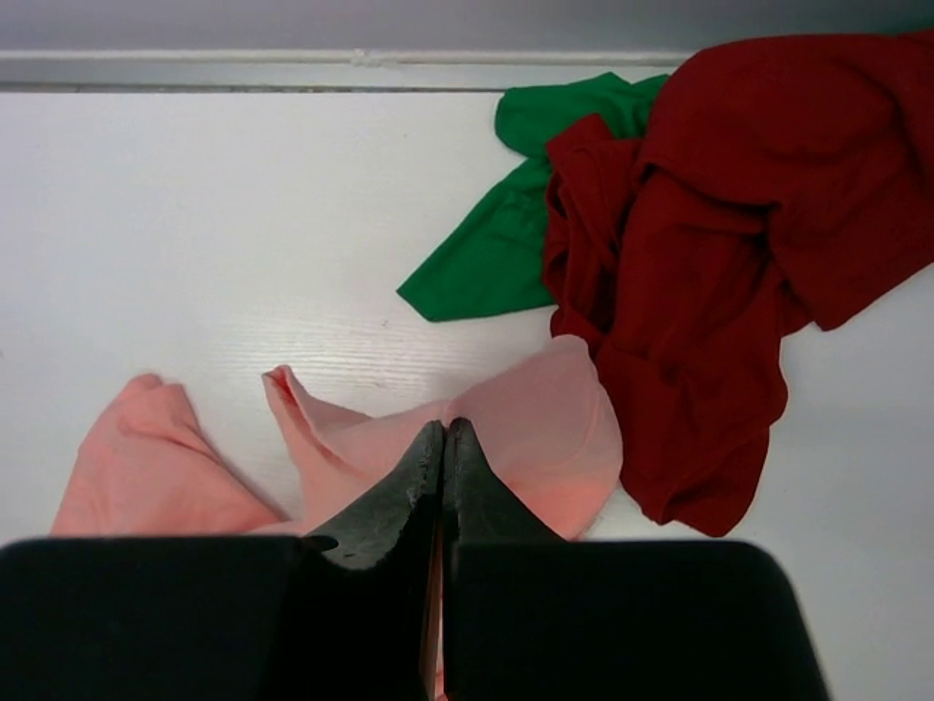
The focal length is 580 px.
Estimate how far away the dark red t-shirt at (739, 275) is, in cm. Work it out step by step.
True size ≈ 32.5 cm
Edge pixels: (739, 43), (739, 520)
Size in the image = 520 - 43 = 477 px
Distance = focal length × true size / size in the image = 580 × 32.5 / 477 = 39.5 cm
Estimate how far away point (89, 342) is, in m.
0.507
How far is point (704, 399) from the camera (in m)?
0.397
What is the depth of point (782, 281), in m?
0.403
